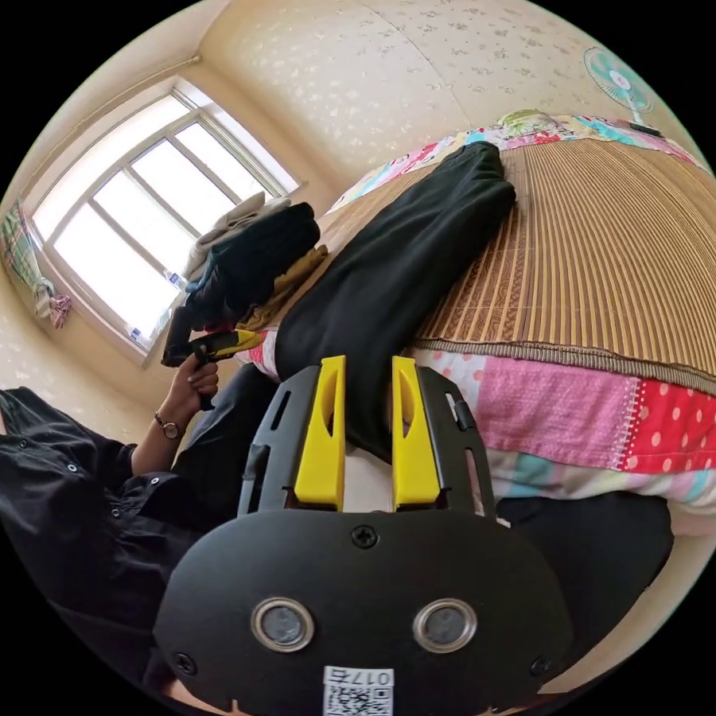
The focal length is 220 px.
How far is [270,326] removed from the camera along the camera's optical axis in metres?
0.50

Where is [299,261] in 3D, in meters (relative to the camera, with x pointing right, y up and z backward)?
(-0.157, 0.257, -0.550)

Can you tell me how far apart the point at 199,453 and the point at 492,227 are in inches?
24.32

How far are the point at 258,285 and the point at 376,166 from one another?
1.69 m

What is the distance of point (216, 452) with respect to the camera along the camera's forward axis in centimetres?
35.6

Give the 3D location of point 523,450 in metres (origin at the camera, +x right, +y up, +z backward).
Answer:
(0.119, -0.066, -0.124)

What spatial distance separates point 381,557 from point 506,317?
0.19 meters

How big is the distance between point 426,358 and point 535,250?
17.5cm

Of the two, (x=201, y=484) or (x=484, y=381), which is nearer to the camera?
(x=484, y=381)

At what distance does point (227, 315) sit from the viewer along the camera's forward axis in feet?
1.86

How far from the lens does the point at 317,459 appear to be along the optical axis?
0.221 ft

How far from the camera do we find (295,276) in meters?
0.54

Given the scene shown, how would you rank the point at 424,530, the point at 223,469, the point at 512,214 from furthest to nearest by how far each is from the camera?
the point at 223,469 > the point at 512,214 > the point at 424,530

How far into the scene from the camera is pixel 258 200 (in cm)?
49.4

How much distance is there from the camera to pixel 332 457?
0.07 meters

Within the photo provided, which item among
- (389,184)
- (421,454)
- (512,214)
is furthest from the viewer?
(389,184)

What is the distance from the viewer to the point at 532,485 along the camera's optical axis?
123 mm

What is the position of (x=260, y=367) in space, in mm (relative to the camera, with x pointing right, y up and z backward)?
(-232, -23, -498)

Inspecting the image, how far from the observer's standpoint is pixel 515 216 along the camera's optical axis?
228 millimetres

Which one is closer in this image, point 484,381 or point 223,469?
point 484,381

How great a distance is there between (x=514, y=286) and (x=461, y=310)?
57 mm

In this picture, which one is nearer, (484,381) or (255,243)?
(484,381)
